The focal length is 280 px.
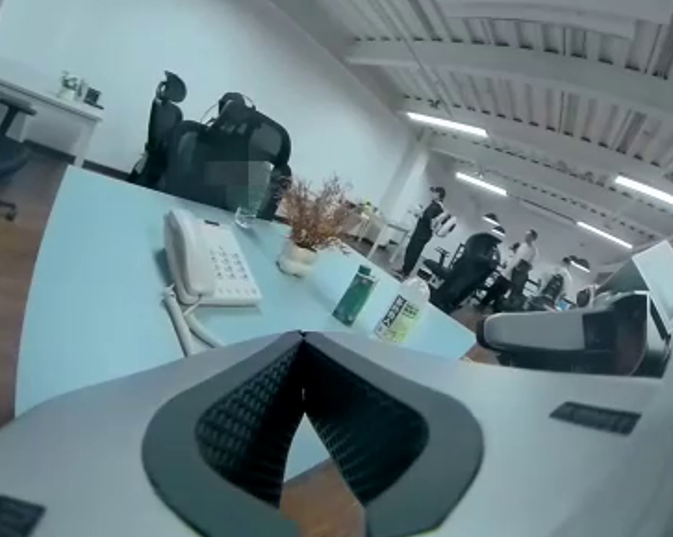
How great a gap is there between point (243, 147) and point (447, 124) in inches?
174.40

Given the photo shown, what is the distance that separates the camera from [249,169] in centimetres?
97.4

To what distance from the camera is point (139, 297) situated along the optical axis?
0.371m

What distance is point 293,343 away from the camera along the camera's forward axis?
4.19 inches

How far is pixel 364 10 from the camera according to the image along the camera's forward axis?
240.8 cm

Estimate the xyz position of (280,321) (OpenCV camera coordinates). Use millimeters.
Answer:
(-104, 103, 539)

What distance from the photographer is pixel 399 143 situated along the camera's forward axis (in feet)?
16.226

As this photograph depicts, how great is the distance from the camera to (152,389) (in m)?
0.069

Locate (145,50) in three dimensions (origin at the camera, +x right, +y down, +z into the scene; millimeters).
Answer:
(-1821, -1976, 1744)

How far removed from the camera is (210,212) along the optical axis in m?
0.855

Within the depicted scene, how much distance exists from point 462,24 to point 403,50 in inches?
37.03

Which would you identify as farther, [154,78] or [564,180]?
[564,180]

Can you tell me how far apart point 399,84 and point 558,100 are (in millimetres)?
2509

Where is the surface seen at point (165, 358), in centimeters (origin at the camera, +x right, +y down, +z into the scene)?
(-20.5, 12.1, 31.8)

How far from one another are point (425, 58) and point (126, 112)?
11.296 feet

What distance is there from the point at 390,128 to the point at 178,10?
12.621 ft

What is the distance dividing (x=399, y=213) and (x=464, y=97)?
7.689 feet

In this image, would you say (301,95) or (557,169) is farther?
(557,169)

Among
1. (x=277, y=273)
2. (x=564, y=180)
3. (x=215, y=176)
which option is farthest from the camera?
(x=564, y=180)

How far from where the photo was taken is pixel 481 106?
12.232 feet

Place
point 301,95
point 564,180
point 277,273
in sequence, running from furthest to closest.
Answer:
point 564,180 → point 301,95 → point 277,273

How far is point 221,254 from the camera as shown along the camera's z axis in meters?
0.528

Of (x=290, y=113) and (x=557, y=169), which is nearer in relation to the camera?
(x=290, y=113)
